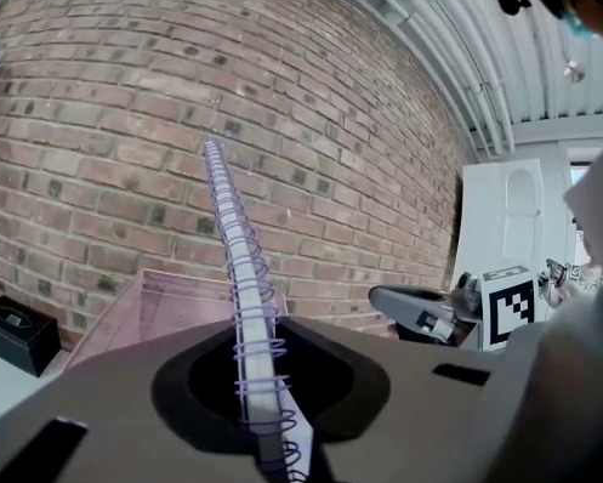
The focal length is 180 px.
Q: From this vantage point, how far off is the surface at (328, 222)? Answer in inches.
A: 20.9 in.
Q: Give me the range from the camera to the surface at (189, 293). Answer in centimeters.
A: 35.6 cm.
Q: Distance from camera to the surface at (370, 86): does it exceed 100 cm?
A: No.
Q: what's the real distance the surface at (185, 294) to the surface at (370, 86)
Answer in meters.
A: 0.932 m.
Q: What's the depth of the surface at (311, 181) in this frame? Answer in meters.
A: 0.481 m.
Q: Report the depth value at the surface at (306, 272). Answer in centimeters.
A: 51.4 cm.
